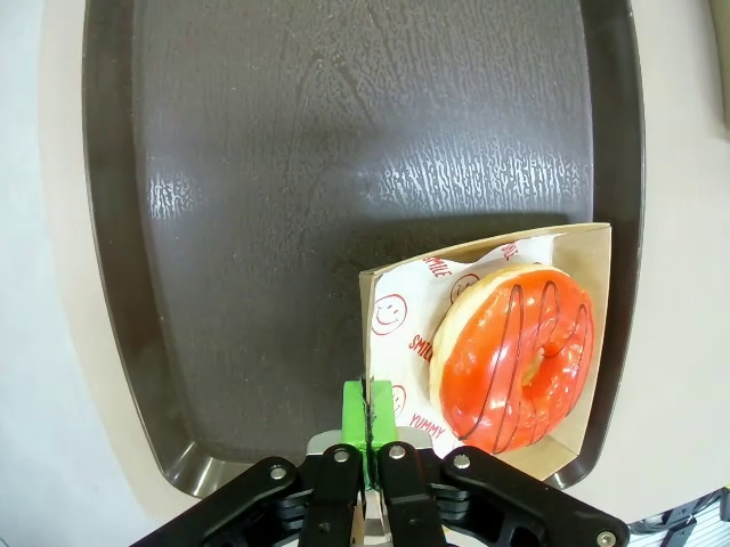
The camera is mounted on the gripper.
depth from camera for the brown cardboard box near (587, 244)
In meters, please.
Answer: 0.182
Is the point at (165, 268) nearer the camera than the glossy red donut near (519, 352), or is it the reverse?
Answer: glossy red donut near (519, 352)
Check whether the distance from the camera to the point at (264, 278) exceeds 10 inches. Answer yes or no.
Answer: no
